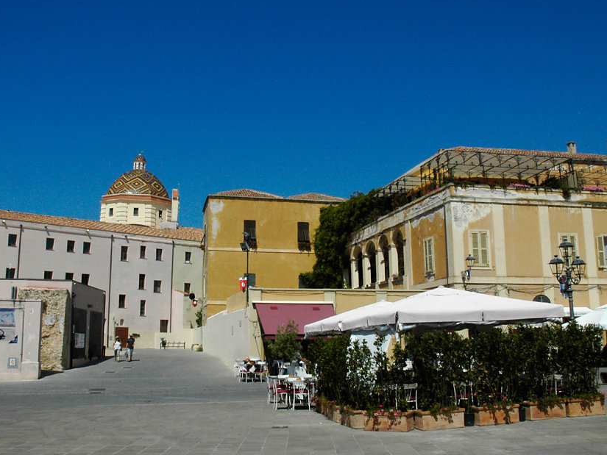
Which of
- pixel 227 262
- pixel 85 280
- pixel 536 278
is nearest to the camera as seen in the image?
pixel 536 278

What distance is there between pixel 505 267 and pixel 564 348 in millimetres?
16316

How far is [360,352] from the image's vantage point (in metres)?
10.7

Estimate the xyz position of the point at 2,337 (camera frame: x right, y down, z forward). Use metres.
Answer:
(-11.47, 4.21, 22.78)

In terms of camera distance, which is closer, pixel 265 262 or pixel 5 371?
pixel 5 371

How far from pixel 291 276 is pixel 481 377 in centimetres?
3095

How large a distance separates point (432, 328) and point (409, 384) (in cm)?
395

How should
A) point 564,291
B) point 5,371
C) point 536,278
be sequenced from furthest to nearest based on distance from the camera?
point 536,278 > point 5,371 > point 564,291

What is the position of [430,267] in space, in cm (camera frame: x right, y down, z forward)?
(584, 183, 2791)

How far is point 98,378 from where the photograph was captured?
933 inches

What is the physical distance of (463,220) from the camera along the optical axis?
2664 centimetres

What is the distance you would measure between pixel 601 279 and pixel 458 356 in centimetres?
2088

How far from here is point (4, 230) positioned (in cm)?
4683

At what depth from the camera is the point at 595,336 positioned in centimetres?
1139

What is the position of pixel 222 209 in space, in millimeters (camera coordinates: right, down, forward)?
(-5547, -1259, 41246)

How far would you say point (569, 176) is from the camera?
29722mm

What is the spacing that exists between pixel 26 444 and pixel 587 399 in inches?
372

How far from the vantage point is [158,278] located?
5408 centimetres

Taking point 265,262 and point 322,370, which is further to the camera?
point 265,262

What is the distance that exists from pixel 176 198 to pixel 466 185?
2057 inches

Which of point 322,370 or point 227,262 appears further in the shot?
point 227,262

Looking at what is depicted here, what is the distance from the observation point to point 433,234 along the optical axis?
91.3 ft

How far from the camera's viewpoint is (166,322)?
177 ft
